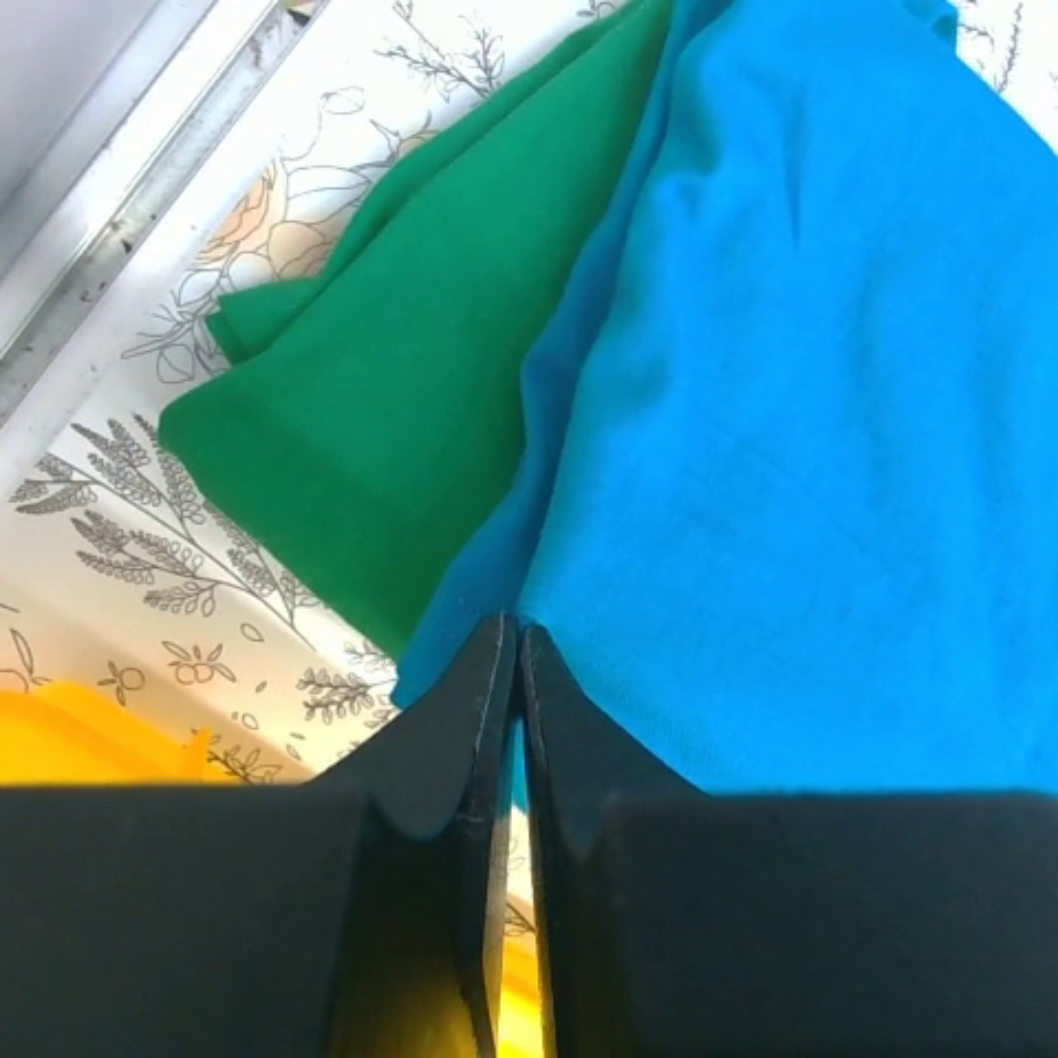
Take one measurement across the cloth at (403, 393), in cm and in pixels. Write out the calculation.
True size ~ 12.5 cm
Edge pixels: (269, 545), (634, 132)
Apparent size = sqrt((634 - 269)**2 + (545 - 132)**2) = 551 px
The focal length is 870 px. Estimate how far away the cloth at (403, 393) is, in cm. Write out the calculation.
Distance from the camera = focal length * true size / apparent size = 870 * 12.5 / 551 = 19.7 cm
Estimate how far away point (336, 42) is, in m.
0.199
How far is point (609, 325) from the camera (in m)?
0.180
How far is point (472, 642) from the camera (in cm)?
12.9
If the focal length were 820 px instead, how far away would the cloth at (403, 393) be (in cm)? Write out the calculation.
Distance from the camera = focal length * true size / apparent size = 820 * 12.5 / 551 = 18.6 cm
